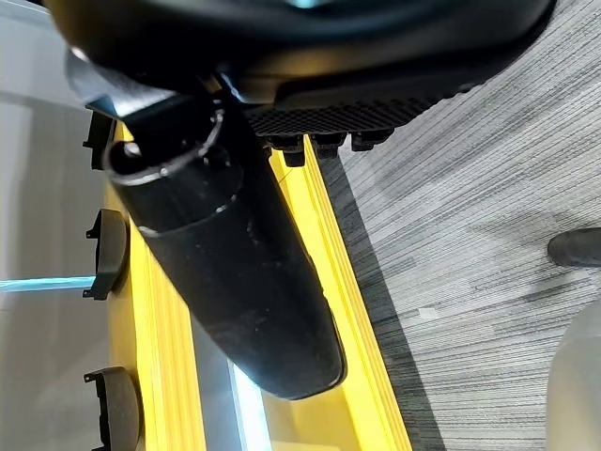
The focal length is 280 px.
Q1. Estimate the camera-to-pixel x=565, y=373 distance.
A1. 15.7 cm

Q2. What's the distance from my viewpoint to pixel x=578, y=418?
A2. 13.5 cm

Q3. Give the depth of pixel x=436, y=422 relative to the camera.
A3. 72.7 cm

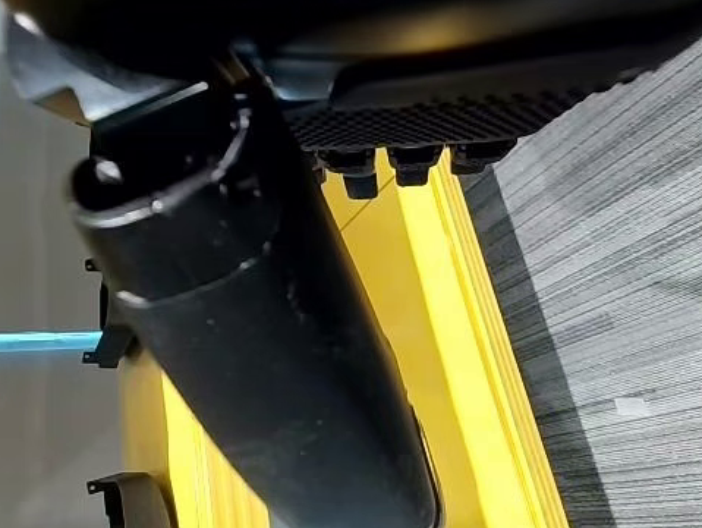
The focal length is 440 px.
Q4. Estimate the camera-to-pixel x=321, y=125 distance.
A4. 7.1 cm

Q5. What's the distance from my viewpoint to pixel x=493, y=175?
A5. 95.2 cm

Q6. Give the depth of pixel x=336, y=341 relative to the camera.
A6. 6.4 cm

